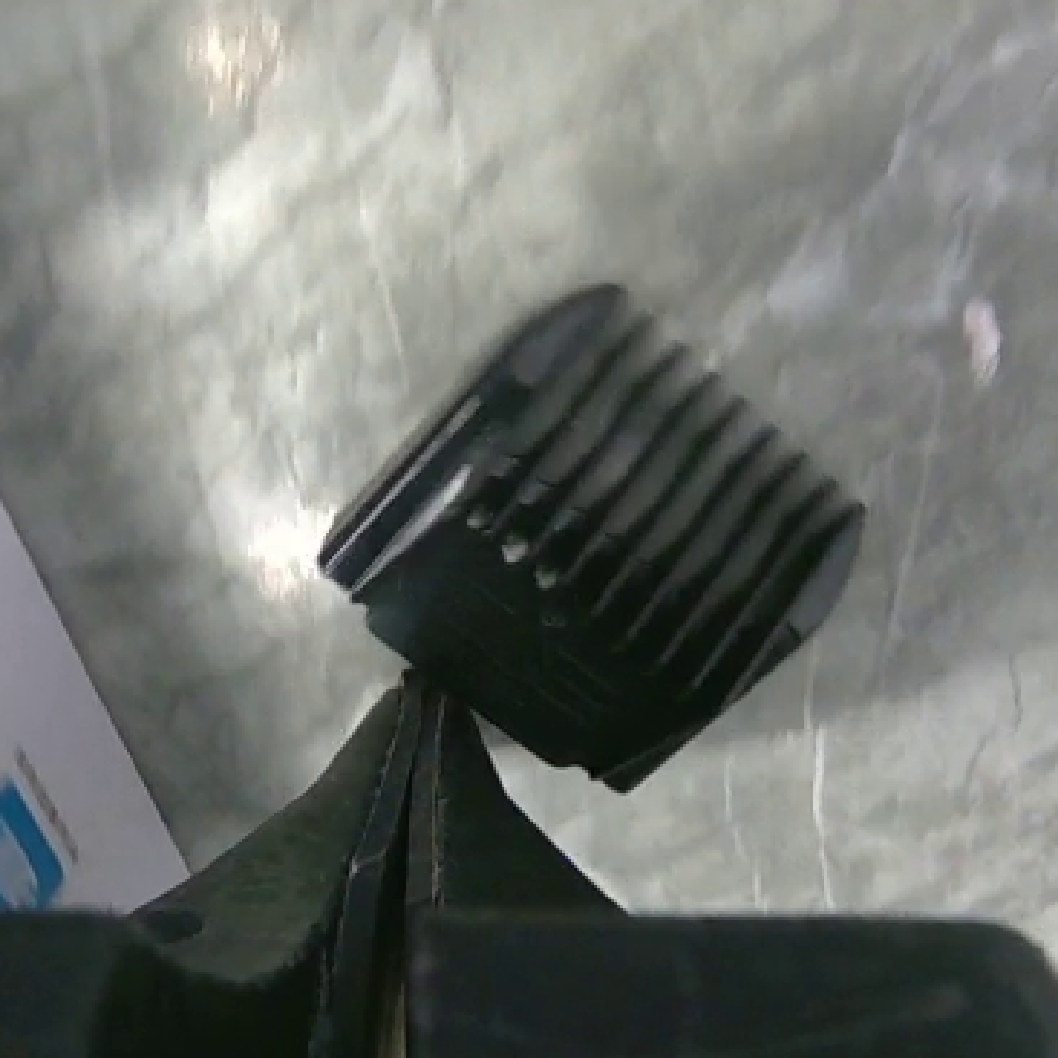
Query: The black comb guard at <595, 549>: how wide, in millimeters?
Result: 45 millimeters
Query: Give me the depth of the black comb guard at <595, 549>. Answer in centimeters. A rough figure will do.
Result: 12 centimeters
